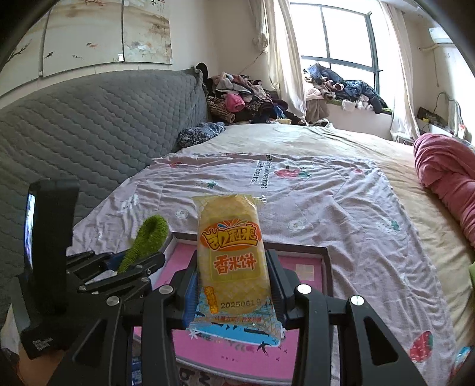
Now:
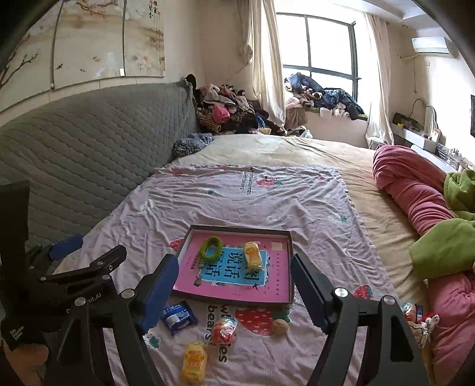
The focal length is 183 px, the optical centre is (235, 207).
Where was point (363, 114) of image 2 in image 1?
[387, 108]
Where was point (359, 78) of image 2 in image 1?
[380, 70]
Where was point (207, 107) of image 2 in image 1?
[220, 95]
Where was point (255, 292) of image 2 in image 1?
[263, 357]
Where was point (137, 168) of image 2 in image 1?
[130, 159]
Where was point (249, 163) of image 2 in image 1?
[266, 151]
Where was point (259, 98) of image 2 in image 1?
[276, 88]
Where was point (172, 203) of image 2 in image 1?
[159, 199]
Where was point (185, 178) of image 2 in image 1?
[184, 169]
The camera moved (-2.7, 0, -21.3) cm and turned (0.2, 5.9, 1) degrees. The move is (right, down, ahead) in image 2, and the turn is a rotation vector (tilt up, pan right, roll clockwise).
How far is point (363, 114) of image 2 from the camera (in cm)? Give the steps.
Same point in image 1: (387, 108)
Lens distortion: too large to triangulate
Depth by eye ≈ 209.7 cm
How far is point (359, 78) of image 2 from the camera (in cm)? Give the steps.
Same point in image 1: (380, 70)
Lens distortion: too large to triangulate
Depth by eye ≈ 206.8 cm
